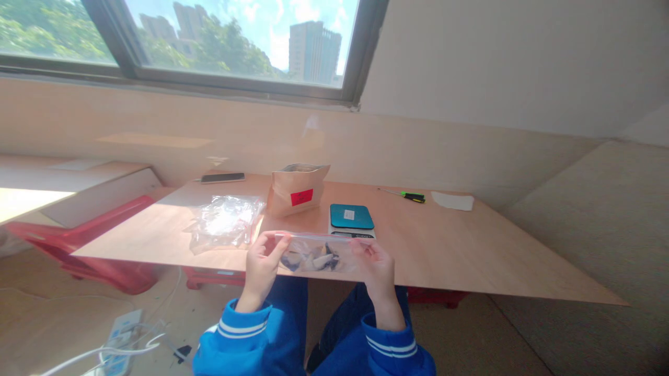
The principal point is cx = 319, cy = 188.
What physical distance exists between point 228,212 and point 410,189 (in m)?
0.749

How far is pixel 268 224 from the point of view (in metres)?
0.502

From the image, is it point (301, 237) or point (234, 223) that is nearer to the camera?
point (301, 237)

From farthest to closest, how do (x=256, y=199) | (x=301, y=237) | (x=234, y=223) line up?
1. (x=256, y=199)
2. (x=234, y=223)
3. (x=301, y=237)

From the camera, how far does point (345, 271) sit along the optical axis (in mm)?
309

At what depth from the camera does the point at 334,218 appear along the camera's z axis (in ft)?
1.670

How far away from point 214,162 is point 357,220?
2.542ft

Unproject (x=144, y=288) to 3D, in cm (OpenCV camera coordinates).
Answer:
(-80.6, 60.9, 76.8)

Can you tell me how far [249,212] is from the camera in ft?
1.631

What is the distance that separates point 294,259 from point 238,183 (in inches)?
21.33

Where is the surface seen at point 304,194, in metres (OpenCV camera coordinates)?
(-0.043, 0.021, 0.468)

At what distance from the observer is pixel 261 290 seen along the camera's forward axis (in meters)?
0.234

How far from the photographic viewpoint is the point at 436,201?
2.258ft

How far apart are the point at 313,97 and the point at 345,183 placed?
0.459 meters

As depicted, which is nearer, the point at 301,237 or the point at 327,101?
the point at 301,237

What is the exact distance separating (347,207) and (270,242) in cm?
32.7

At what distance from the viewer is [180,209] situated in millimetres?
536

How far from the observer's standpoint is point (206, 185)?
65.2 centimetres

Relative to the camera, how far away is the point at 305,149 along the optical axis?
32.88 inches

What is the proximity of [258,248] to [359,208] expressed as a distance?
379 mm

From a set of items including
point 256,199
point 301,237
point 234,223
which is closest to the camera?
point 301,237

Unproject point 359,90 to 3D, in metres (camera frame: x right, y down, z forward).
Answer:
(0.127, -0.423, 0.534)
